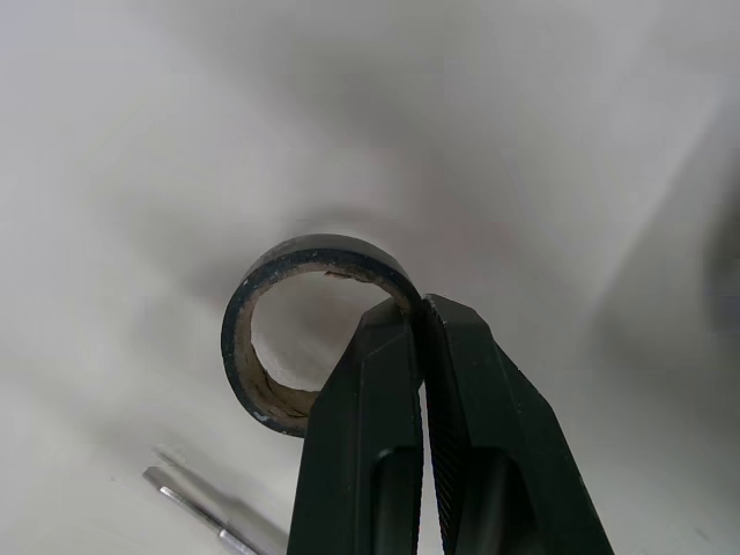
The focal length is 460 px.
**please estimate depth for the spot at pixel <253, 349>
(in inches) A rough figure will do.**
about 4 in

**please estimate depth for the black tape roll seen at <249, 348>
(in inches) A rough figure will do.**
about 4 in

**please estimate depth for the spot at pixel <309, 261>
(in inches) A rough figure will do.**
about 3 in

**please estimate depth for the spot at pixel <347, 194>
(in inches) A rough figure will do.**
about 5 in

**please estimate depth for the spot at pixel <195, 374>
(in inches) A rough figure will do.**
about 4 in

**please estimate depth for the spot at pixel <423, 227>
(in inches) A rough figure will do.**
about 5 in

**How far away does the spot at pixel <280, 158> sit from the point where this was shot (inches)? A rough figure will do.**
about 5 in

**What depth does the camera see the spot at pixel <120, 283> at (inches)? A rough figure will do.**
about 5 in

